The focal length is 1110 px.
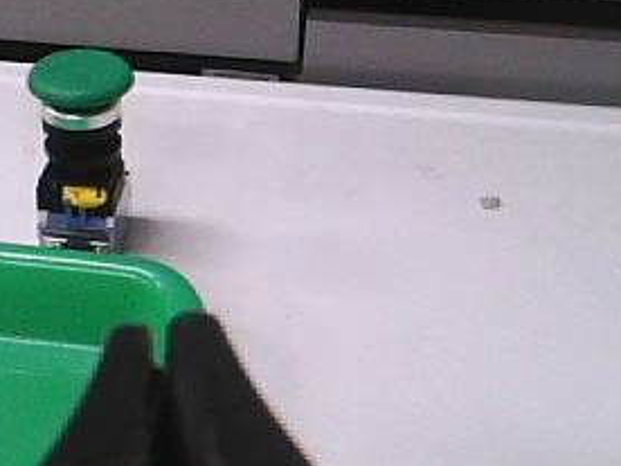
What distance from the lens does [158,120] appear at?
1.686 ft

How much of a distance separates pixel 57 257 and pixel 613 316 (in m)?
0.199

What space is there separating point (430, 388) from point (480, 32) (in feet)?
0.712

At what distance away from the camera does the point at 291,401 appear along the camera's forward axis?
372 mm

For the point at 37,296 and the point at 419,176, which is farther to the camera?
the point at 419,176

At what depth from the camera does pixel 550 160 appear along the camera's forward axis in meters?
0.508

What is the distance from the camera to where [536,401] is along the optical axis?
0.383m

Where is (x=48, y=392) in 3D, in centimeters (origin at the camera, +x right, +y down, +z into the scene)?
(-8.6, 5.2, 36.3)

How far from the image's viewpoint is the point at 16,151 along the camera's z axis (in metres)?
0.484

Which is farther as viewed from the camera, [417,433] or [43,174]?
[43,174]

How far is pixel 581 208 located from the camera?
0.480 metres

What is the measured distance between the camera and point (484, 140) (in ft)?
1.704

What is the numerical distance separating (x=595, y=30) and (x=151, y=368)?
1.551 feet

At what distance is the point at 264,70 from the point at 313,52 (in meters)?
0.028

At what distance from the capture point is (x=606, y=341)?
41.1 centimetres

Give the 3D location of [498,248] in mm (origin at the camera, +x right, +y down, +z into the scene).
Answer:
(72, 5, 451)

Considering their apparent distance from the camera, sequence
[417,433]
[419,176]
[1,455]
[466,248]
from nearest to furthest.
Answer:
[1,455]
[417,433]
[466,248]
[419,176]

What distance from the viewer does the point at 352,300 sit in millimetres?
417

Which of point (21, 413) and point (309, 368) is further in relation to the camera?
point (309, 368)

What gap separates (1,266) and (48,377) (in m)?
0.041

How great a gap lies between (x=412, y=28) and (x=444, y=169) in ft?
0.277

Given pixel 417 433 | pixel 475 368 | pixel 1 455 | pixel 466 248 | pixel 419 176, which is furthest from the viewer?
pixel 419 176

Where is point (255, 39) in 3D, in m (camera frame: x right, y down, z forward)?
(-0.027, -0.097, 0.551)
